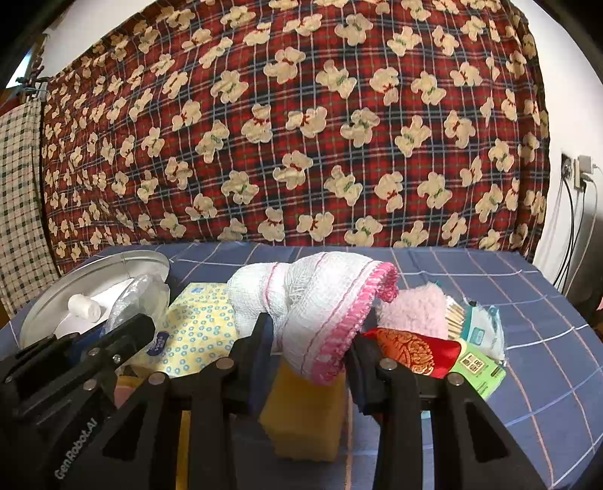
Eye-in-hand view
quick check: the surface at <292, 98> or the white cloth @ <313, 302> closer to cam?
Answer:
white cloth @ <313, 302>
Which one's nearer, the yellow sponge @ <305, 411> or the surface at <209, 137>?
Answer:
yellow sponge @ <305, 411>
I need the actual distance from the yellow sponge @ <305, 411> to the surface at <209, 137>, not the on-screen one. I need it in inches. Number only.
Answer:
17.6
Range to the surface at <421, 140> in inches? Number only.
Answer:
13.8
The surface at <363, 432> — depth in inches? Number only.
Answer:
5.2
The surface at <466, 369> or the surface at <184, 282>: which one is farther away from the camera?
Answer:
surface at <184, 282>
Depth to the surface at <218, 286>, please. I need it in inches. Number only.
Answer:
8.9
